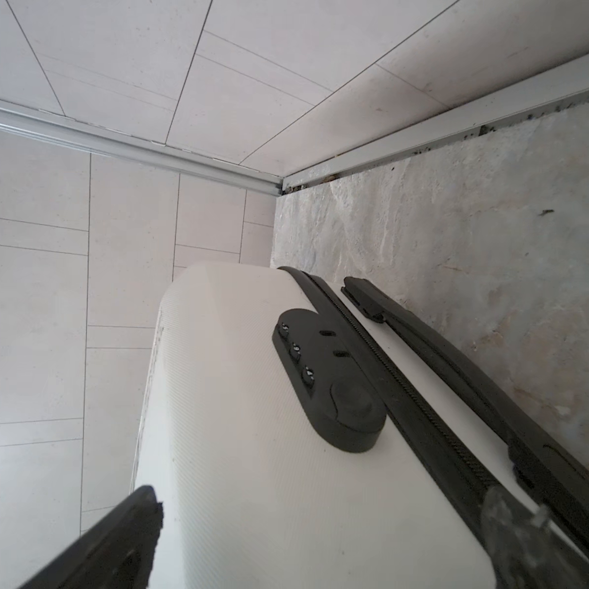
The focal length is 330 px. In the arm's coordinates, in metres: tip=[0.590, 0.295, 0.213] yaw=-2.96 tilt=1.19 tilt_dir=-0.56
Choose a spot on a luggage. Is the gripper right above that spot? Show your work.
Luggage: at (338, 459)
Going straight down, the gripper lands at: (518, 464)
Gap right in the image: about -0.020 m
Gap up in the image: about 0.007 m
Image right, in the arm's axes = (cos(yaw), sin(yaw)) = (cos(-2.96), sin(-2.96)) = (-0.984, -0.181)
Image up, in the arm's axes = (-sin(yaw), cos(yaw)) = (0.181, -0.984)
Move = gap right * image right + gap up * image up = -0.020 * (-0.984, -0.181) + 0.007 * (0.181, -0.984) = (0.021, -0.003) m
New position = tip + move = (0.590, 0.295) + (0.021, -0.003) = (0.611, 0.292) m
Length of the move = sqrt(0.021^2 + (-0.003)^2) = 0.021 m
Lined up (within 0.02 m)? 0.021 >= 0.02, so no
